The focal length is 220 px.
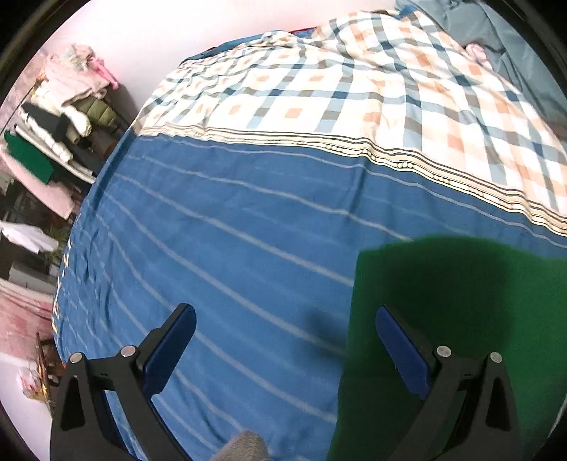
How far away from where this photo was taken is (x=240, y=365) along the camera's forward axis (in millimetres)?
191

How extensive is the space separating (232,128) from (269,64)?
10.76 inches

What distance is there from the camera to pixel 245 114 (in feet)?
1.201

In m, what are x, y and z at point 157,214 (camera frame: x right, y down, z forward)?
(-0.218, -0.045, 0.322)

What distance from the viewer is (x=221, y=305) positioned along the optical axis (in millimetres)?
224

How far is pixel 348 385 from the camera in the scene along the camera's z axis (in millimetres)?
124

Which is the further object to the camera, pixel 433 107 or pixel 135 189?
pixel 135 189

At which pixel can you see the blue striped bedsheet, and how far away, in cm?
(230, 248), 24.9 cm

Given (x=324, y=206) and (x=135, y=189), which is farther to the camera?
(x=135, y=189)

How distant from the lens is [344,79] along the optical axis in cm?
32.5

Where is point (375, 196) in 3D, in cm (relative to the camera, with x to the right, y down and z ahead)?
(9.8, -4.7, 22.0)

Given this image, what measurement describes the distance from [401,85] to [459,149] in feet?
0.562

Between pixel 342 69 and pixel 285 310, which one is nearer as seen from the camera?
pixel 285 310

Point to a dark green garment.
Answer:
(461,319)

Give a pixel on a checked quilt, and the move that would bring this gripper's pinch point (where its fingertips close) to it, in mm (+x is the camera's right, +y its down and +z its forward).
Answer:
(354, 89), offset (124, -306, 176)

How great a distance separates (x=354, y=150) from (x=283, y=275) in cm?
17.9

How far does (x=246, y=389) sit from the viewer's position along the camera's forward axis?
0.585ft

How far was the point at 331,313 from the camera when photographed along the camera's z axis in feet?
0.615

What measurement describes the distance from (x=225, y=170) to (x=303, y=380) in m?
0.294

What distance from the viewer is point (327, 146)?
26.9cm
